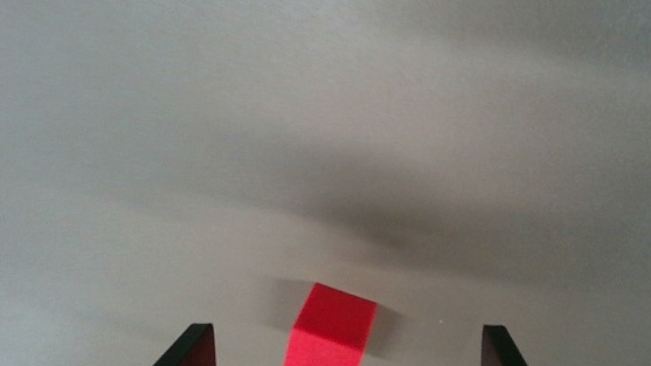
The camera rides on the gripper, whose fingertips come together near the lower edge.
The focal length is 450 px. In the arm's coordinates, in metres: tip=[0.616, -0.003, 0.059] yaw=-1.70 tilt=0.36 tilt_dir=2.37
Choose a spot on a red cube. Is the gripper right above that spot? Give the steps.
Red cube: pixel (331, 330)
Where the gripper would land: (381, 272)
Gap right in the image ~ -0.019 m
Gap up in the image ~ -0.020 m
Image right, in the arm's axes = (cos(yaw), sin(yaw)) = (cos(-1.70), sin(-1.70)) = (-0.129, -0.992)
Image up, in the arm's axes = (-sin(yaw), cos(yaw)) = (0.992, -0.129)
Move = gap right * image right + gap up * image up = -0.019 * (-0.129, -0.992) + (-0.020) * (0.992, -0.129) = (-0.017, 0.021) m
New position = tip + move = (0.616, -0.003) + (-0.017, 0.021) = (0.599, 0.018) m
Length of the move = sqrt((-0.017)**2 + 0.021**2) = 0.027 m
Lined up (within 0.02 m)? 0.027 >= 0.02, so no
